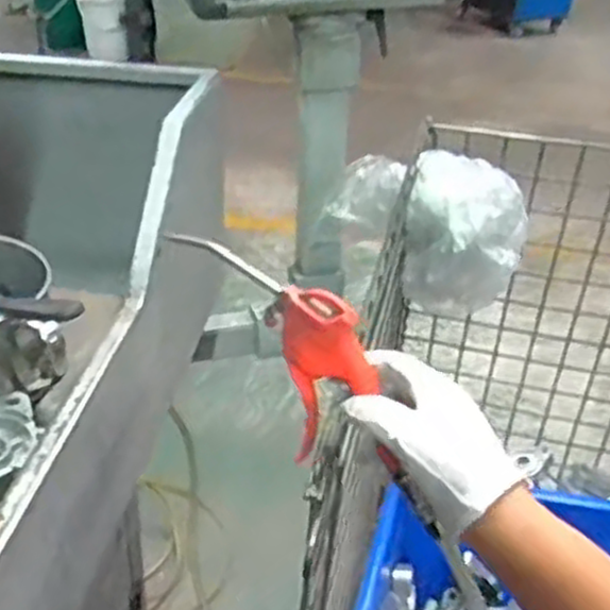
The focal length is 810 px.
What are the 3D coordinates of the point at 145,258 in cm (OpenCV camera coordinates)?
(-13.1, -3.6, 65.9)

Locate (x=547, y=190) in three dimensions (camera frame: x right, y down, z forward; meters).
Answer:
(0.332, -0.153, 1.158)

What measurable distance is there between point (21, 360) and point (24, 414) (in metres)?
0.046

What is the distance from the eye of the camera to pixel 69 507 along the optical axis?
0.519m

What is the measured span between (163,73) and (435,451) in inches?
21.61

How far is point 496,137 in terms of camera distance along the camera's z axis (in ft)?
3.748

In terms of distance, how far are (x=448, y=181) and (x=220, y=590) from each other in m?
0.949

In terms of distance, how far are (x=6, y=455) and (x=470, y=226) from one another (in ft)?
1.854

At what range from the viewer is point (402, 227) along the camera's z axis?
93.7cm

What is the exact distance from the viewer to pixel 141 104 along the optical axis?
2.828 feet

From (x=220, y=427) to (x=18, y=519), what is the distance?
49.88 inches

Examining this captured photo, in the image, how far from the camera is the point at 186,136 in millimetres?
739

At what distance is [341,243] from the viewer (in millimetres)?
1027

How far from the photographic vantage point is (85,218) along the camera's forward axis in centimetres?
94.1

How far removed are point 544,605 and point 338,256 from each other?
0.643m

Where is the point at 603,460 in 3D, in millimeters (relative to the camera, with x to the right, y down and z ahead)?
(519, 276, 1427)

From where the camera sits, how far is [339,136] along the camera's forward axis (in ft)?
3.155

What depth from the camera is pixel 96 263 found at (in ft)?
3.155
